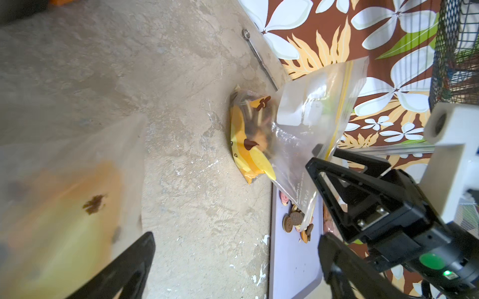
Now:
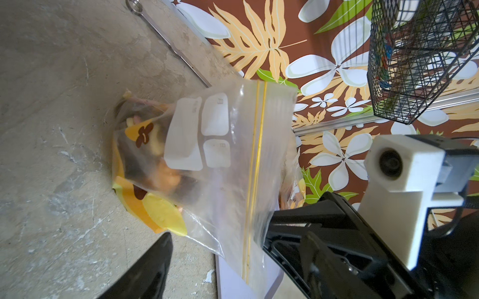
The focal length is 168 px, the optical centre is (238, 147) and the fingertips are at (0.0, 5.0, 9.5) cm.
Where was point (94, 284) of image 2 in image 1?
[211, 198]
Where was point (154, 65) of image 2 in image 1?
[250, 72]
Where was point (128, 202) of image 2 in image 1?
[240, 151]
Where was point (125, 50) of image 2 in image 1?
[238, 61]
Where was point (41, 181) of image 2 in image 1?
[199, 126]
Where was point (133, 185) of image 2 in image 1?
[245, 140]
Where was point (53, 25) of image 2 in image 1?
[212, 44]
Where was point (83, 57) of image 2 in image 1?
[221, 63]
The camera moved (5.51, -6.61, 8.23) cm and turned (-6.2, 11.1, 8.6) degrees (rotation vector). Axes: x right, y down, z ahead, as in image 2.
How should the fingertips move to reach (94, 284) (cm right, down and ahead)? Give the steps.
In image 1: (211, 198)
Lens distortion: small
Without the rotation = (211, 198) rotated by (6.2, -11.1, -8.6) degrees = (184, 187)
Shift in y = 187 - 284 = -97 px
Pixels from centre = 187 - 147 = 40 px
Depth = (focal length * move down - pixels from centre * move ahead) / shift = (168 * (-6.61) - 40 * 8.23) / (-97) = (-1110.48 - 329.2) / (-97) = -1439.68 / (-97) = 14.8 cm
Right of the camera ≈ -12.7 cm
Down from the camera ≈ 11.4 cm
Offset = (right, down, depth) - fingertips = (-12.7, 11.4, 14.8) - (0.0, 5.0, 9.5) = (-12.7, 6.4, 5.3) cm
Between the fingers? no
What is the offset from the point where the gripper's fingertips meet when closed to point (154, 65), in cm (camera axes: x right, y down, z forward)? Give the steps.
In image 1: (250, 72)
Lens distortion: small
Without the rotation = (250, 72) rotated by (6.2, -11.1, -8.6) degrees = (204, 49)
Shift in x = 204 - 154 = 50 px
Pixels from centre = 204 - 238 = -34 px
Depth = (focal length * move right - pixels from centre * move ahead) / shift = (168 * 5.51 - (-34) * 8.23) / 50 = (925.68 - (-279.82)) / 50 = 1205.5 / 50 = 24.1 cm
Right of the camera ≈ -12.1 cm
Down from the camera ≈ -11.2 cm
Offset = (right, down, depth) - fingertips = (-12.1, -11.2, 24.1) - (0.0, 5.0, 9.5) = (-12.1, -16.2, 14.6) cm
Between the fingers? no
